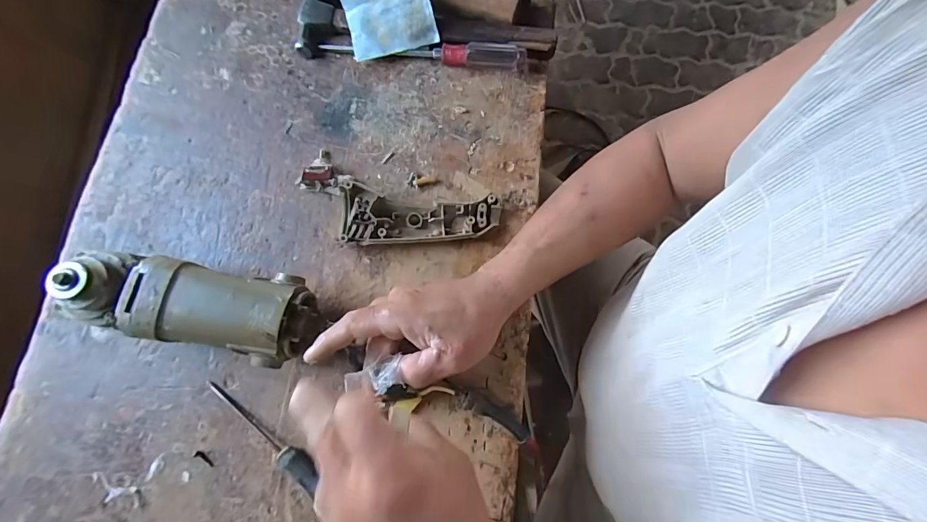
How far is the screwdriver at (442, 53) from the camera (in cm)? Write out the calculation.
Edges: (318, 45), (527, 58)
Physical span across the line of sight ≈ 23.3 cm
Span in the image = √((527 - 318)² + (58 - 45)²) = 209 px
Focal length ≈ 390 px
Distance = focal length × physical span / span in the image = 390 × 23.3 / 209 = 43.5 cm
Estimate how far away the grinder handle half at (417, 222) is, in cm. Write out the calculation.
Edges: (344, 209), (499, 225)
Physical span across the line of sight ≈ 15.5 cm
Span in the image = √((499 - 344)² + (225 - 209)²) = 156 px
Distance = focal length × physical span / span in the image = 390 × 15.5 / 156 = 38.8 cm
